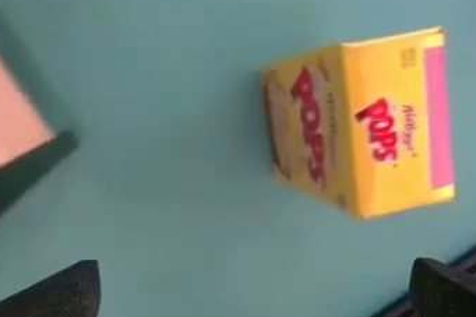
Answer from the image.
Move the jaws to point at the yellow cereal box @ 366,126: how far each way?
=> Right by 4.4 cm, up by 2.4 cm
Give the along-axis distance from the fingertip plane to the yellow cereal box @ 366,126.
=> 7.7 cm
